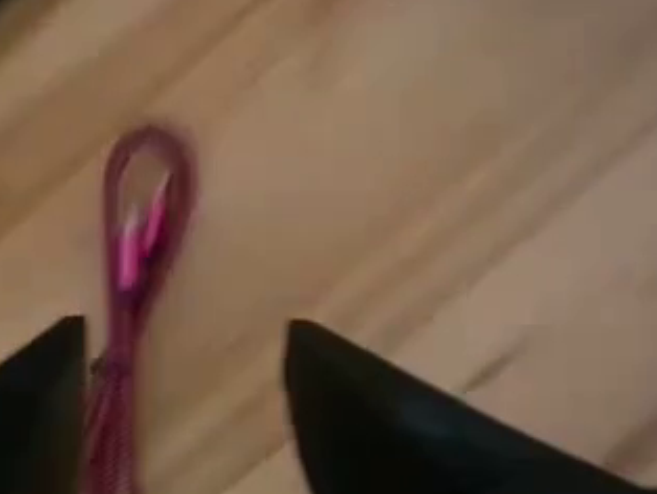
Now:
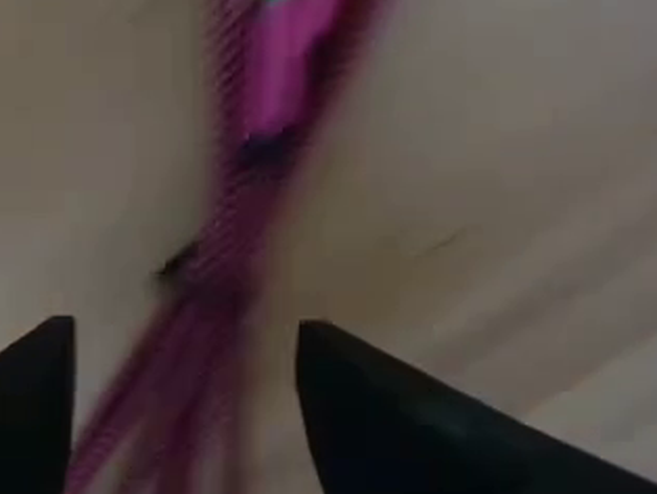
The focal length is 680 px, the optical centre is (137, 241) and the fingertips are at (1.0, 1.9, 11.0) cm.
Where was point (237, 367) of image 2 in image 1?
[129, 418]
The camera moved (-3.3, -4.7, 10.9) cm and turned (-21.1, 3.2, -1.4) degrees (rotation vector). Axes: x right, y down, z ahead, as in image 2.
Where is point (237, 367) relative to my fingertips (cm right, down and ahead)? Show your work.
Same point in image 1: (129, 418)
Lens distortion: small
Corrected for the turn = (129, 418) rotated by (21.1, -3.2, 1.4) degrees = (90, 163)
Shift in y = 163 - 367 = -204 px
Pixels from centre = 163 - 241 = -78 px
Depth = (focal length · move down - pixels from centre · move ahead) / shift = (680 · (-4.7) - (-78) · 10.9) / (-204) = (-3196 - (-850.2)) / (-204) = -2345.8 / (-204) = 11.5 cm
Right of the camera = (x - centre x) · depth / focal length = (237 - 137) · 11.5 / 680 = 1.7 cm
Down from the camera = (y - centre y) · depth / focal length = (367 - 241) · 11.5 / 680 = 2.1 cm
Offset = (right, down, depth) - fingertips = (1.7, 2.1, 11.5) - (1.0, 1.9, 11.0) = (0.7, 0.2, 0.5) cm
Between the fingers? yes
